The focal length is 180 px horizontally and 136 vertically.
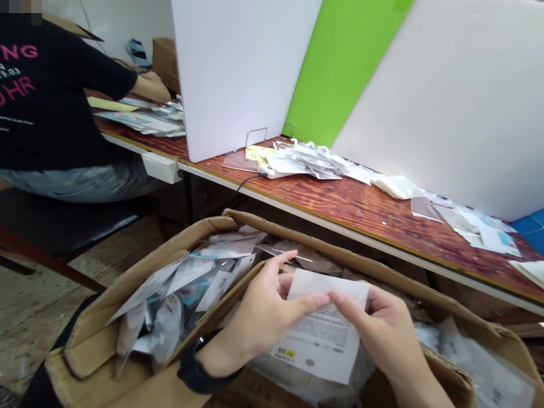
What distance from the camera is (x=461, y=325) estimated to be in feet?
1.091

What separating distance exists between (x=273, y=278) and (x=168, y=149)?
1.731 ft

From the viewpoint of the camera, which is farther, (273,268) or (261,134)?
(261,134)

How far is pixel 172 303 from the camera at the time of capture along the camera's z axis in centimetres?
35.6

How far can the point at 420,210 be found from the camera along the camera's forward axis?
58.7 centimetres

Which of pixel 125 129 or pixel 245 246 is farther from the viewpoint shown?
pixel 125 129

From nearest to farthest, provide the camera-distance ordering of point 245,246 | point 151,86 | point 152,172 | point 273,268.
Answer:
point 273,268
point 245,246
point 152,172
point 151,86

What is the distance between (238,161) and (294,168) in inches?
7.26

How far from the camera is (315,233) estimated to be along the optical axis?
1.303 meters

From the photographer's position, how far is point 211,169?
0.497 meters

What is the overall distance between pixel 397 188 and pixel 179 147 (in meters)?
0.727

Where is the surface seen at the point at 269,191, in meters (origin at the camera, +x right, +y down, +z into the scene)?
(-0.004, -0.042, 0.460)

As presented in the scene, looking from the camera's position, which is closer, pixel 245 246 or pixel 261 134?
pixel 245 246

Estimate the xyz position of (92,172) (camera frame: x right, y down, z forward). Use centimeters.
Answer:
(-51.4, -12.0, 55.7)

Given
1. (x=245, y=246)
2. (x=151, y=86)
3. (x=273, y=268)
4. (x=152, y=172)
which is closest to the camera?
(x=273, y=268)

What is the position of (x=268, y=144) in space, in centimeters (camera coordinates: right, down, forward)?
(-1.3, -34.7, 77.9)

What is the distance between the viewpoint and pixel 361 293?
0.193m

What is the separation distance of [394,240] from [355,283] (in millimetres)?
290

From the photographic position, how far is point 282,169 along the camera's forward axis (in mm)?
504

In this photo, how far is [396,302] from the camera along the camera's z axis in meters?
0.179

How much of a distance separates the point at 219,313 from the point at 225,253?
164 mm

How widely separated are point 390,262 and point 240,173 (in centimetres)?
141.3

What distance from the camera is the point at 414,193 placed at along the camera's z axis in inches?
23.95
